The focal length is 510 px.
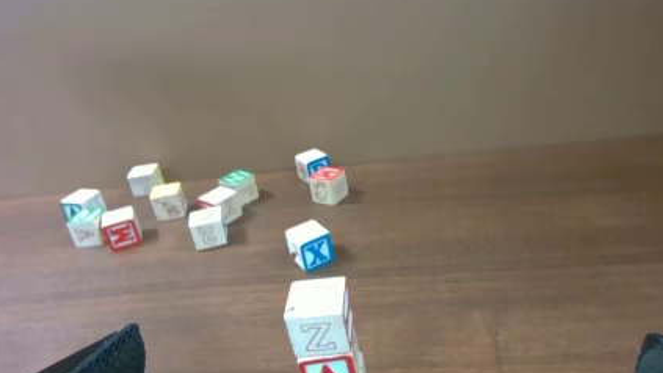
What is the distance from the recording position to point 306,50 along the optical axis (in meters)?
0.587

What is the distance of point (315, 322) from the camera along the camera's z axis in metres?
0.260

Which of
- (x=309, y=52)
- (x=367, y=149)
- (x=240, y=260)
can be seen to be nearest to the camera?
(x=240, y=260)

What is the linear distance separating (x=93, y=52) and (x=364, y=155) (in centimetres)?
33.9

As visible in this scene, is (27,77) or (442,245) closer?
(442,245)

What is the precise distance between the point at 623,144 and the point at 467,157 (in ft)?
0.607

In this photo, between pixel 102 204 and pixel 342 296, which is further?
pixel 102 204

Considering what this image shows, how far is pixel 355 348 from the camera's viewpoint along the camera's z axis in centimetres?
28.4

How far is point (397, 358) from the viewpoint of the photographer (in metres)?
0.341

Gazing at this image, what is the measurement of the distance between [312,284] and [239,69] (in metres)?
0.389

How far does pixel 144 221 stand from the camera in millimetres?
584

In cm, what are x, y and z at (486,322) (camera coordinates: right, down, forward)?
(11.0, 9.6, 35.2)

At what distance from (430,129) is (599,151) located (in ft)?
0.659

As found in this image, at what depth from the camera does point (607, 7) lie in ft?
1.726

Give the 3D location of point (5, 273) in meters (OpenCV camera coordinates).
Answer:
(-0.314, 0.084, 0.533)

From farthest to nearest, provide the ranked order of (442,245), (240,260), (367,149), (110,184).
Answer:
(110,184)
(367,149)
(240,260)
(442,245)

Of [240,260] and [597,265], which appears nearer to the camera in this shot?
[597,265]

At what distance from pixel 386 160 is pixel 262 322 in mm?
295

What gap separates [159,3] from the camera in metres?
0.582

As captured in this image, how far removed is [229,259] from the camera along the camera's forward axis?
0.485m

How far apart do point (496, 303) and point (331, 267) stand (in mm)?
145

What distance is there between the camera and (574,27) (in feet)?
1.771

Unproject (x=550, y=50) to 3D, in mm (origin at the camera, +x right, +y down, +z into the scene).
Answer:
(252, -156, 555)
